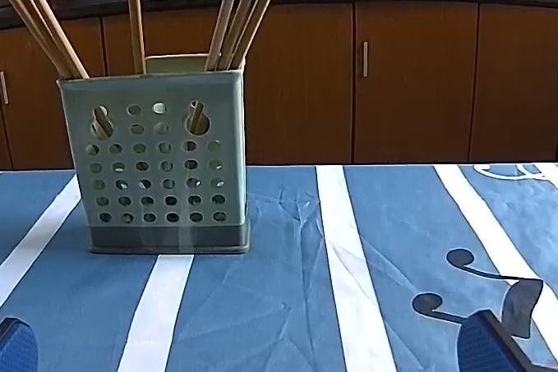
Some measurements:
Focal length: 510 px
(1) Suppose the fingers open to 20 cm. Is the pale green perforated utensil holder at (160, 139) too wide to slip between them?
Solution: no
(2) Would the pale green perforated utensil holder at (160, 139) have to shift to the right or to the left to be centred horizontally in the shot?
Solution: right
